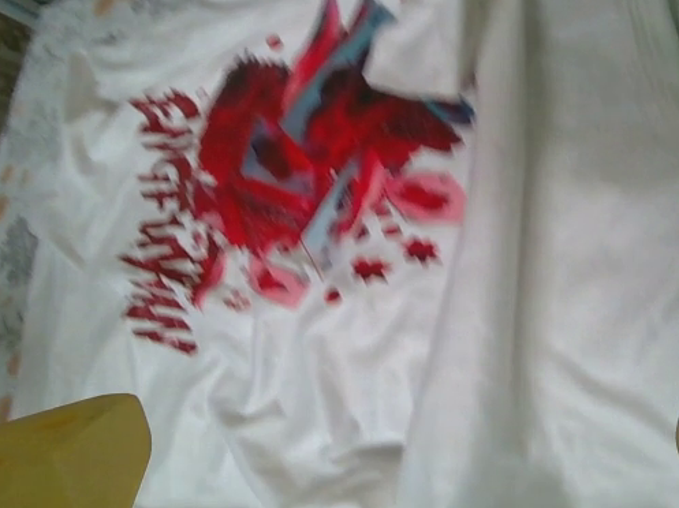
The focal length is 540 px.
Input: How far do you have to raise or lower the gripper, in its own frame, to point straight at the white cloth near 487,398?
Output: Down 8.7 centimetres
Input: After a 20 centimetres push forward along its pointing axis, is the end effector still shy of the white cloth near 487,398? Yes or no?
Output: No
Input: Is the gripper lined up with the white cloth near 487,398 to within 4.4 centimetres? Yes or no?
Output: No
